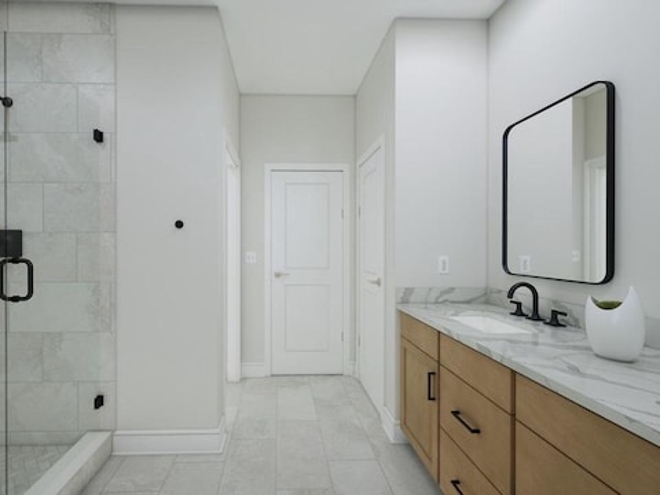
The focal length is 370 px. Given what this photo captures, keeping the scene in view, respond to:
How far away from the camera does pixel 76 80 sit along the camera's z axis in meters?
1.95

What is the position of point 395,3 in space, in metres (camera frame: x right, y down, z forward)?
(0.38, -1.48, 2.28)

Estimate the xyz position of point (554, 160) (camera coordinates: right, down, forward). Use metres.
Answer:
(1.08, -0.43, 1.93)

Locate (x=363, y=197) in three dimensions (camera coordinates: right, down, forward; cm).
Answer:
(28, -44, 331)

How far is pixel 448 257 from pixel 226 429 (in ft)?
6.11

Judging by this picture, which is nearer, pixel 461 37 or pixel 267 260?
pixel 461 37

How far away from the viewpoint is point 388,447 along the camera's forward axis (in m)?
2.35

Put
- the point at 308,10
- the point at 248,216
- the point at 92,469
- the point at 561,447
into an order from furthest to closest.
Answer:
the point at 248,216 → the point at 308,10 → the point at 92,469 → the point at 561,447

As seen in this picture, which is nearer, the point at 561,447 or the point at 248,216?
the point at 561,447

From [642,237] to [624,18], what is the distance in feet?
2.82

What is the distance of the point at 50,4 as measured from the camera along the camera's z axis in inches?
76.7

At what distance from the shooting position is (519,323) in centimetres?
188

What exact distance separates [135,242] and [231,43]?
162cm

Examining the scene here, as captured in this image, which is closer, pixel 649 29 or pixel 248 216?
pixel 649 29

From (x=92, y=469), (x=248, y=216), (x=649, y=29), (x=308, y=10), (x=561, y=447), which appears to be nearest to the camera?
(x=561, y=447)

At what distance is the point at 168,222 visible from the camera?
214cm

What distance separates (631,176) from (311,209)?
7.92 feet

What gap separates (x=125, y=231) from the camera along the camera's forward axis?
6.87 ft

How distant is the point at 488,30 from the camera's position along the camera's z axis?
2.49 metres

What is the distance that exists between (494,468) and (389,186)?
65.1 inches

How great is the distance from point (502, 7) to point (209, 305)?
2537 mm

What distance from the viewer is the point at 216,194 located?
219cm

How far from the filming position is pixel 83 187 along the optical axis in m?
1.94
